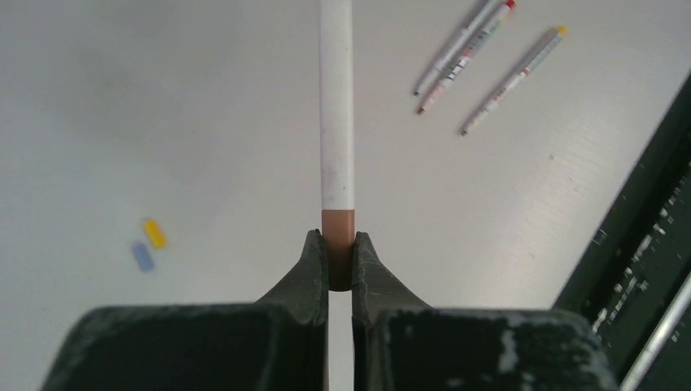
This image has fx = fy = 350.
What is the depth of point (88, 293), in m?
0.40
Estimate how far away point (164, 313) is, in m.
0.03
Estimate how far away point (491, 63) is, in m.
0.34
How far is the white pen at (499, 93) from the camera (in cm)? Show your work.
Physical size ≈ 13.7 cm
Edge pixels: (461, 134), (563, 26)
Apparent size = √((563 - 461)² + (134 - 26)²) = 149 px
Depth = focal length × physical size / apparent size = 350 × 13.7 / 149 = 32.2 cm
